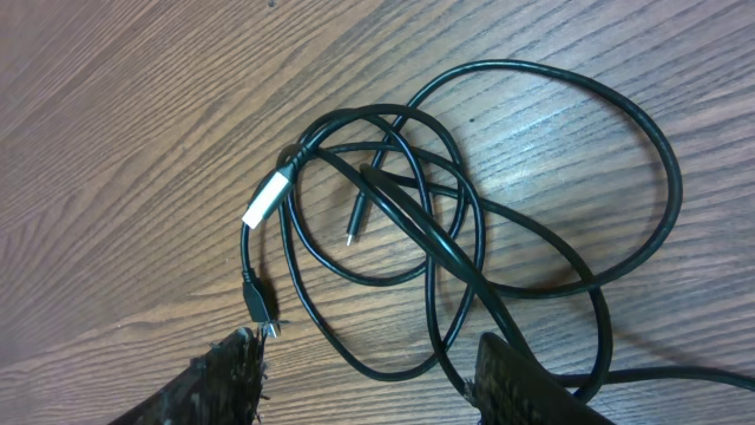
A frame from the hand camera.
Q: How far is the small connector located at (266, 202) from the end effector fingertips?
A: around 9.5 centimeters
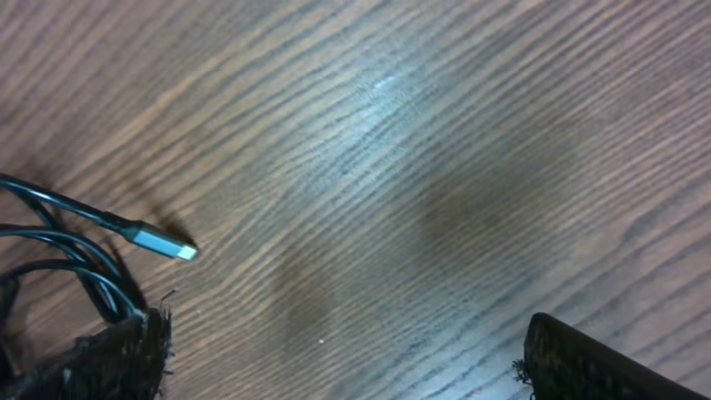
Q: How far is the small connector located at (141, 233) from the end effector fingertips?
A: around 11.8 centimeters
